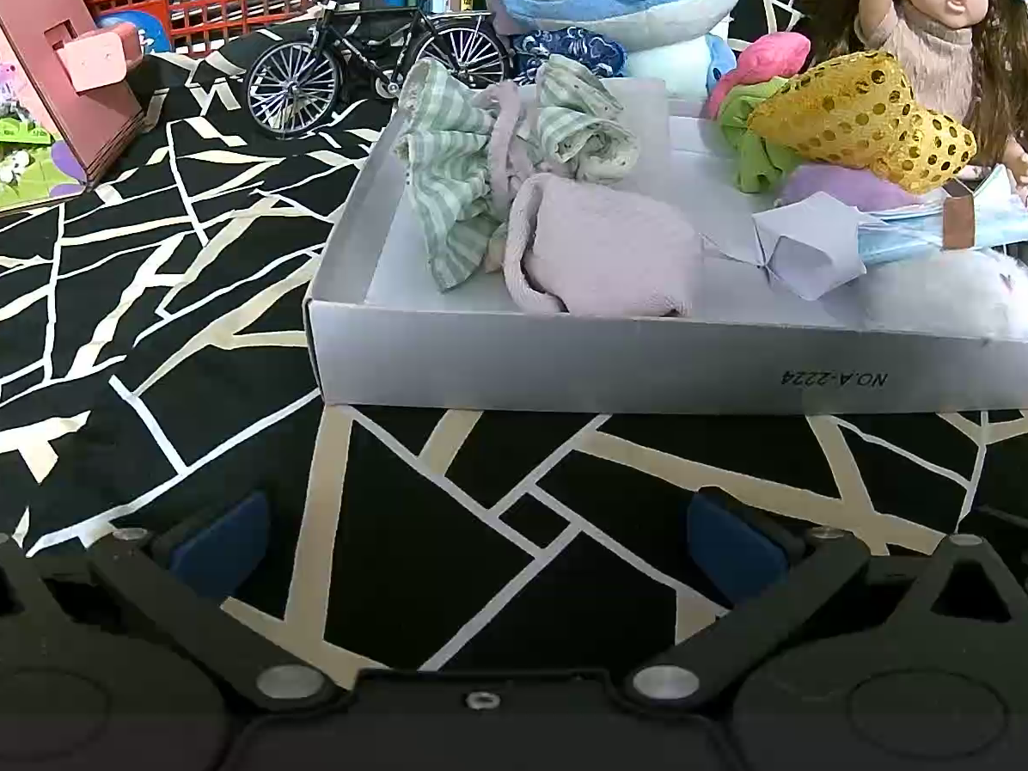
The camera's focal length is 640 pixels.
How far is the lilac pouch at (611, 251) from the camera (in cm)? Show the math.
Real size: about 5.8 cm
Edge pixels: (507, 238), (699, 263)
Apparent size = sqrt((699 - 507)^2 + (263 - 238)^2) = 194 px
Depth = focal length * real size / apparent size = 640 * 5.8 / 194 = 19.1 cm
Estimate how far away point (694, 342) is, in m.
0.160
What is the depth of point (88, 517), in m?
0.142
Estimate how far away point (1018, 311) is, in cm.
15.7
